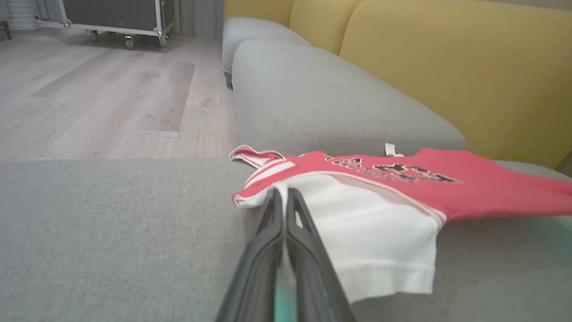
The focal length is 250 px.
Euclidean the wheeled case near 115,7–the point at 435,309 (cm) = 257
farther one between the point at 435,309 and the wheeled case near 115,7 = wheeled case near 115,7
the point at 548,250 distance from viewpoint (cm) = 26
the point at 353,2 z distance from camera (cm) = 144
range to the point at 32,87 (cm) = 121
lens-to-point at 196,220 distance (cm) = 22
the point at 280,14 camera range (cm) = 240
